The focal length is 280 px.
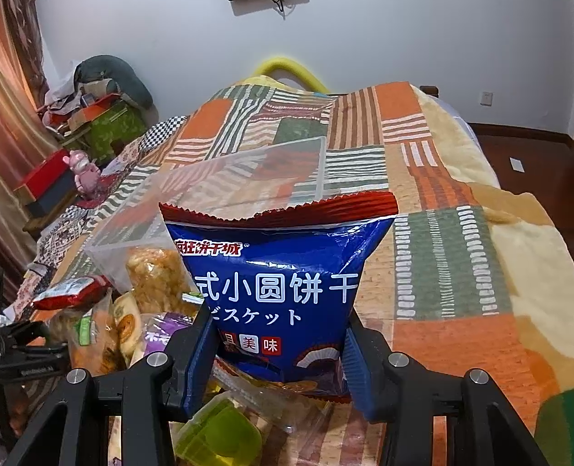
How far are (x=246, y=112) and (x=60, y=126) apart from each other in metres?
1.514

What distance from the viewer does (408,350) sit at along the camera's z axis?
17.2 cm

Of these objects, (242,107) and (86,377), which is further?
(242,107)

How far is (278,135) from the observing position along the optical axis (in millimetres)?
581

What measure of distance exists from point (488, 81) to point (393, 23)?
67.9 cm

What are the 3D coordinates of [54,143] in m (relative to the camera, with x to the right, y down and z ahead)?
(-1.509, -0.599, 1.307)

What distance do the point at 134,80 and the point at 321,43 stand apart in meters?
1.151

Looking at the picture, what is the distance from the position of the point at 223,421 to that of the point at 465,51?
183.7 centimetres

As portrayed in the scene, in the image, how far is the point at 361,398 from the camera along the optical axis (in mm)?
70

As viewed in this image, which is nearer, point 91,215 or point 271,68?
point 91,215

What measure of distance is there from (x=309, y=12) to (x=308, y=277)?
5.200ft

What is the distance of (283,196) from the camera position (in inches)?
14.36

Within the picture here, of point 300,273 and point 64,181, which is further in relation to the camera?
point 64,181

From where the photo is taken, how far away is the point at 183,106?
162.4 centimetres

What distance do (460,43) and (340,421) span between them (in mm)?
1785

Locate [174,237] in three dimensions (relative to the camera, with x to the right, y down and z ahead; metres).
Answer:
(-0.042, 0.001, 0.101)

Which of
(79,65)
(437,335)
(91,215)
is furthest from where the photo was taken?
(79,65)

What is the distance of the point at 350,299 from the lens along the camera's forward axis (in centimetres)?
9.0

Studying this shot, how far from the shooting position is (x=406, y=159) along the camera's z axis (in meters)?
0.451

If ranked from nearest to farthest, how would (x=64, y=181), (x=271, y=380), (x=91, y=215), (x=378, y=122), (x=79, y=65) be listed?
(x=271, y=380) → (x=378, y=122) → (x=91, y=215) → (x=64, y=181) → (x=79, y=65)

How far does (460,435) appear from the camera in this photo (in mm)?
51

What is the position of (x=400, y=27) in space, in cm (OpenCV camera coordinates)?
(61.9, -109.9, 111.8)

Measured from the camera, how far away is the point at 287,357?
95mm
